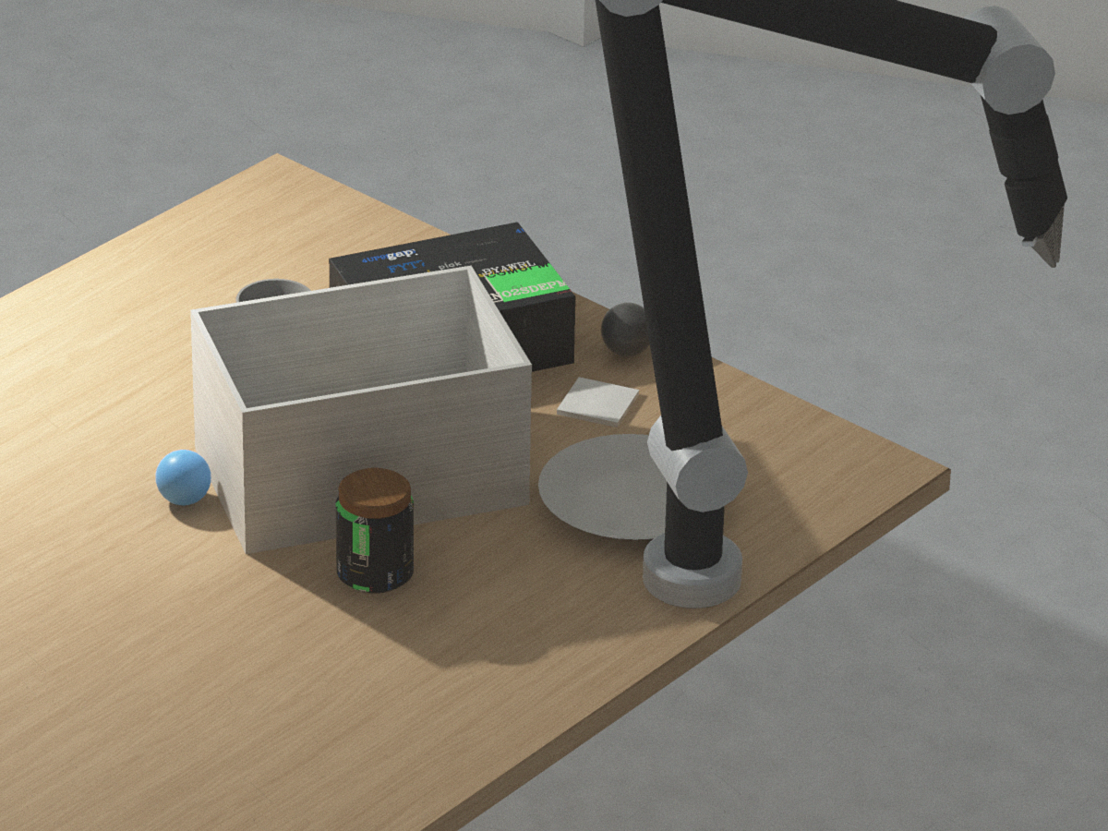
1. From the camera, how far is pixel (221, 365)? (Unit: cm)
439 centimeters
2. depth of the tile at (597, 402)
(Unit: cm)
464 centimeters
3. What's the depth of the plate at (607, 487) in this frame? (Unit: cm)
451 centimeters
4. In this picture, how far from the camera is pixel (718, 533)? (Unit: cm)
433 centimeters
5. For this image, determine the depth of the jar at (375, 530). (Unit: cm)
431 centimeters
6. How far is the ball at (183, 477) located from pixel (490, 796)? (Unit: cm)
54 centimeters
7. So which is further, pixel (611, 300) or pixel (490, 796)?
pixel (611, 300)
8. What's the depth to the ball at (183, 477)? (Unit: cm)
444 centimeters
